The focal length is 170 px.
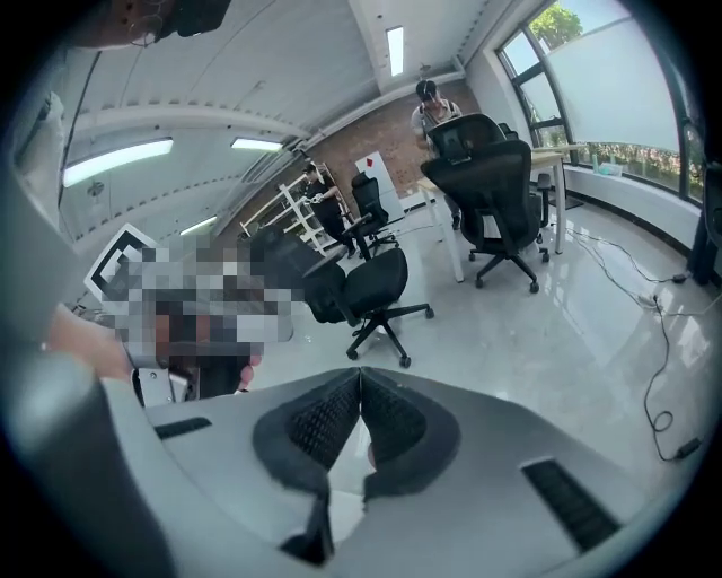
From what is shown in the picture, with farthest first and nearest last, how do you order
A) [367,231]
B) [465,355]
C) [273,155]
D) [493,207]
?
[273,155], [367,231], [465,355], [493,207]

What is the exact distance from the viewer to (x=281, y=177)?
375.2 centimetres

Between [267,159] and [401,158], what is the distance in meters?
2.98

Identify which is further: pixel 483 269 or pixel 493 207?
pixel 483 269

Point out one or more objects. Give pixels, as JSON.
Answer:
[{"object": "white-legged desk", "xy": [553, 158]}]

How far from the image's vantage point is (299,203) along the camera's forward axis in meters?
3.81

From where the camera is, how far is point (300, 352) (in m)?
1.46

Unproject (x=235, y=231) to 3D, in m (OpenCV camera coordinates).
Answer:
(-4.255, -1.862, 4.882)

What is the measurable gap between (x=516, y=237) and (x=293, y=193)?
4.33m

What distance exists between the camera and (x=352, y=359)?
1.12 meters

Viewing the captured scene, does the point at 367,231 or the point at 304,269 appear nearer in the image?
the point at 304,269

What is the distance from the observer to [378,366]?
1.00 metres

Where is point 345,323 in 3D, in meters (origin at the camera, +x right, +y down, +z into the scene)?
(-0.133, 0.333, 1.518)

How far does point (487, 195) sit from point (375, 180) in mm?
1852

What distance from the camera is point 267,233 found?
105.4 centimetres

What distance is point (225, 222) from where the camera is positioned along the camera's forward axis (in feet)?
15.41

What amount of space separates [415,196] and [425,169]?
339.2cm

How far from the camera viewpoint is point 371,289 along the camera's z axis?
83.5cm
